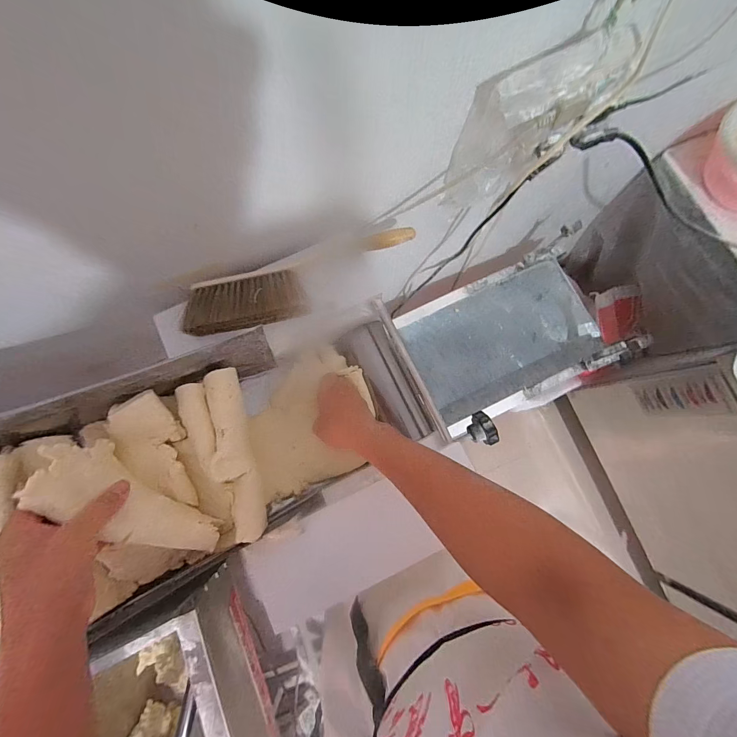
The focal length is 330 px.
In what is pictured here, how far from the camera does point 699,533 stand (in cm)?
105.1

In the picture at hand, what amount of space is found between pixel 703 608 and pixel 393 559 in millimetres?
1303

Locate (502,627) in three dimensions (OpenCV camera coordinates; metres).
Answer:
(0.139, 0.270, 0.347)

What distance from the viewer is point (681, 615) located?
204 millimetres

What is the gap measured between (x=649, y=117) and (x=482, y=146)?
619 mm

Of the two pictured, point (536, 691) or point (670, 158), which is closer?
point (536, 691)

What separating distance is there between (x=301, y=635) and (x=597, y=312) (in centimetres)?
137.7

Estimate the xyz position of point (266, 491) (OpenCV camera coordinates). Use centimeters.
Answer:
(-16.0, 19.2, 52.2)

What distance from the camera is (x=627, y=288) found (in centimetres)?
125.0

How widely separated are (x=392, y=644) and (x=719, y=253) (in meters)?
1.050

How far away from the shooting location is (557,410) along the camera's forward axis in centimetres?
158.7

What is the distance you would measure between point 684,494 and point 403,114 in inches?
53.01

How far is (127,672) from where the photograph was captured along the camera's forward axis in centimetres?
85.9

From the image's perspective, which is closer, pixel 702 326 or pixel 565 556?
pixel 565 556

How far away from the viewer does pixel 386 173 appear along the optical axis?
1.738 feet

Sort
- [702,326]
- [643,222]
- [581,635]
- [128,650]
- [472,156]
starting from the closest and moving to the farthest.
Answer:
[581,635], [472,156], [128,650], [702,326], [643,222]

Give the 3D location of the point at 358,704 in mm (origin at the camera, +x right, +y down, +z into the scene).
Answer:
(-12, 421, 418)

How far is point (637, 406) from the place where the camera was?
105.8 cm

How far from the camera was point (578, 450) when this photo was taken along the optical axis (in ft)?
5.094

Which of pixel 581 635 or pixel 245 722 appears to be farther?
pixel 245 722

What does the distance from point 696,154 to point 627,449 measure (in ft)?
3.038

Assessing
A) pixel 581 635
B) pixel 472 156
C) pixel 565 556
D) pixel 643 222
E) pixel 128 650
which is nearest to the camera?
pixel 581 635

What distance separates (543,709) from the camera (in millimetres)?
244
